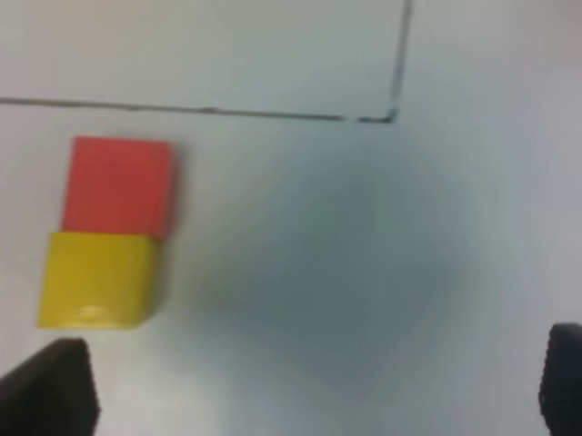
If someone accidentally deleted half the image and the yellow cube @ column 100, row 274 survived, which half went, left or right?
right
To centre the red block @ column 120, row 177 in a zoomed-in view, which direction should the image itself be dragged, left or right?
right
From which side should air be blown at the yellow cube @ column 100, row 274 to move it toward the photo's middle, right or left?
left
